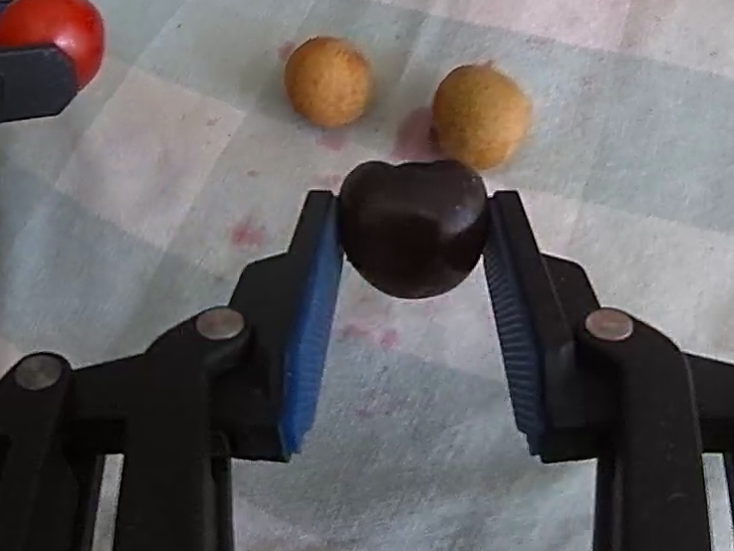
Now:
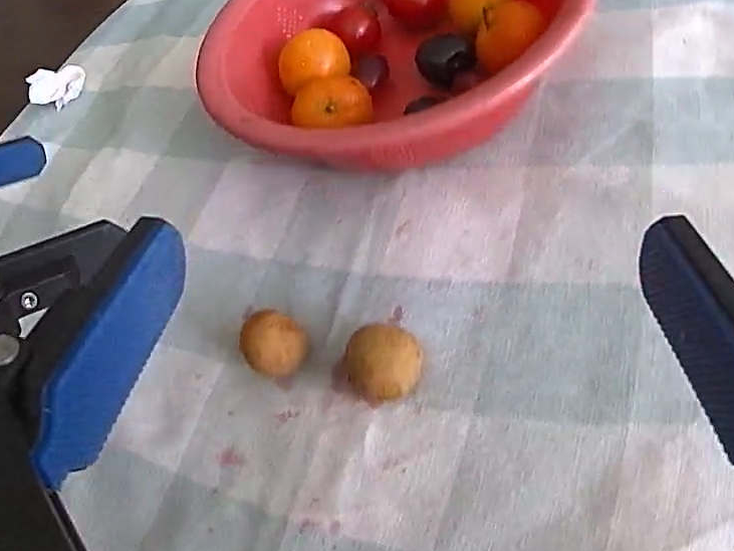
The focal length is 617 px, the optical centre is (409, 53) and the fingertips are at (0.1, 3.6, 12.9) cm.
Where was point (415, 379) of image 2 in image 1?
[519, 143]
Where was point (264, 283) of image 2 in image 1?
[312, 16]
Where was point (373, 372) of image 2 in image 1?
[481, 119]
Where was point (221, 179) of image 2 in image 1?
out of view
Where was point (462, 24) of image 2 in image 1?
out of view
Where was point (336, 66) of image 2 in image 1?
out of view
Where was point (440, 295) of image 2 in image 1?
[542, 53]
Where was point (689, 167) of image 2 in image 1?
out of view
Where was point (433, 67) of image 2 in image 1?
out of view
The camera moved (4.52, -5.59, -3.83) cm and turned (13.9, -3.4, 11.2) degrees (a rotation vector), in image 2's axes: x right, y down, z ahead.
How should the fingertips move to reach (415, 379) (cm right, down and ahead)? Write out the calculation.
Same point in image 1: (519, 143)
Lens distortion: large, but it has little effect on this depth
With the camera's turn undone = (519, 143) rotated by (-13.9, 3.4, -11.2) degrees = (598, 277)
Shift in x = 598 - 415 = 183 px
Pixels from centre = 598 - 409 = 189 px
Depth = (focal length × move right - pixels from centre × move ahead) / shift = (617 × 4.52 - 189 × (-3.83)) / 183 = (2788.84 - (-723.87)) / 183 = 3512.71 / 183 = 19.2 cm
Right of the camera ≈ 0.2 cm
Down from the camera ≈ 11.3 cm
Offset = (right, down, depth) - fingertips = (0.2, 11.3, 19.2) - (0.1, 3.6, 12.9) = (0.1, 7.7, 6.3) cm
Between the fingers? no
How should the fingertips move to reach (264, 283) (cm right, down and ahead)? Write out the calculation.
Same point in image 1: (312, 16)
Lens distortion: too large to triangulate
Depth ≈ 25.4 cm
Right of the camera ≈ -6.4 cm
Down from the camera ≈ 10.1 cm
Offset = (right, down, depth) - fingertips = (-6.4, 10.1, 25.4) - (0.1, 3.6, 12.9) = (-6.5, 6.5, 12.5) cm
Between the fingers? no
